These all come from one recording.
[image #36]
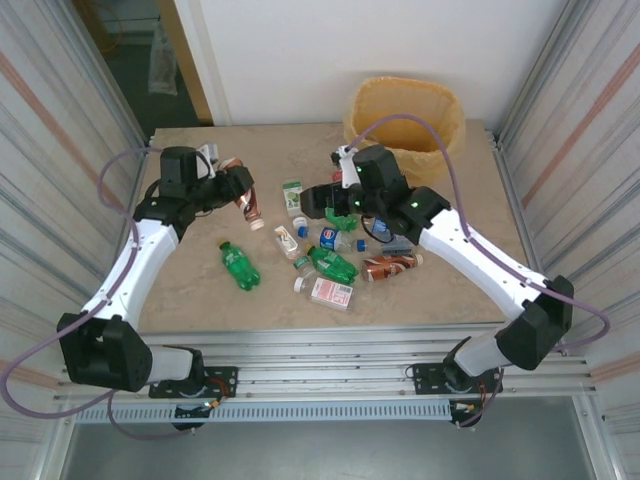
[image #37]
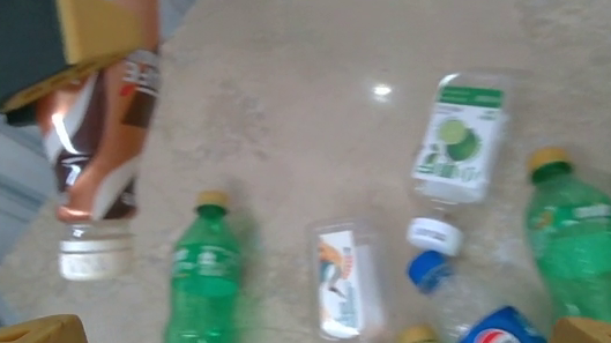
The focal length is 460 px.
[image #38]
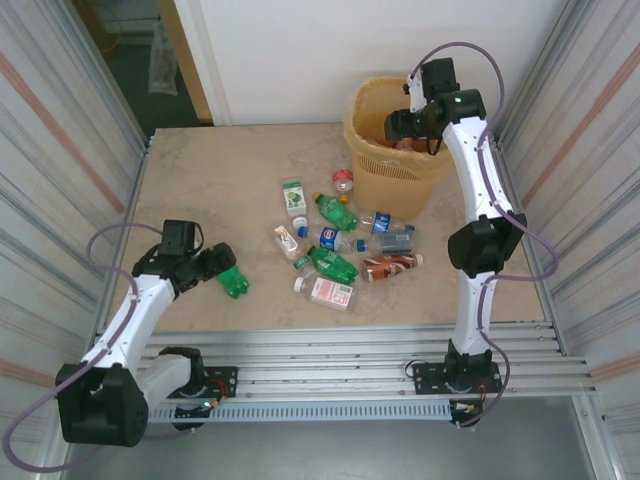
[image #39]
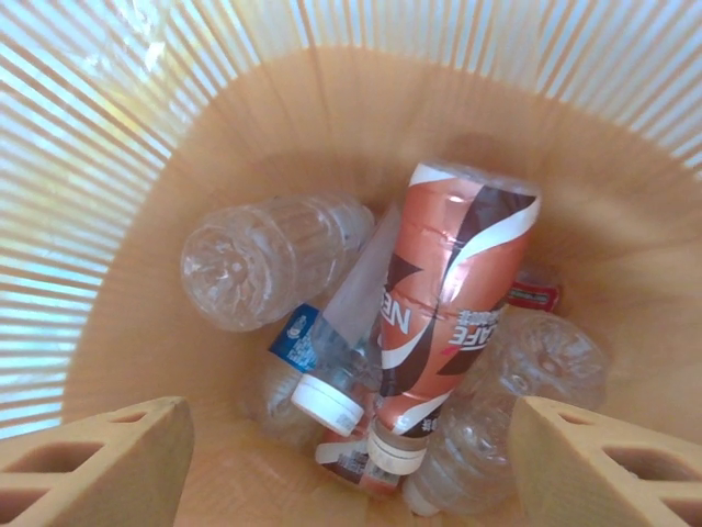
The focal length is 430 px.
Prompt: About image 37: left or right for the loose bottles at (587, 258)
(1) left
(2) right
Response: 2

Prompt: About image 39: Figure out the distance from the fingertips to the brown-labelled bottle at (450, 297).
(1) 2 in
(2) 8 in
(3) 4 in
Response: 3

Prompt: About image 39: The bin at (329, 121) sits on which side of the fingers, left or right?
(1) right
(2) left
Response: 2

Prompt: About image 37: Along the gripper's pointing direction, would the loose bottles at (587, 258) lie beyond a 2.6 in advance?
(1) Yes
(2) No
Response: 1

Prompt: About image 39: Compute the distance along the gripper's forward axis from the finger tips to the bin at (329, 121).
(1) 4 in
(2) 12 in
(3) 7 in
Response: 3

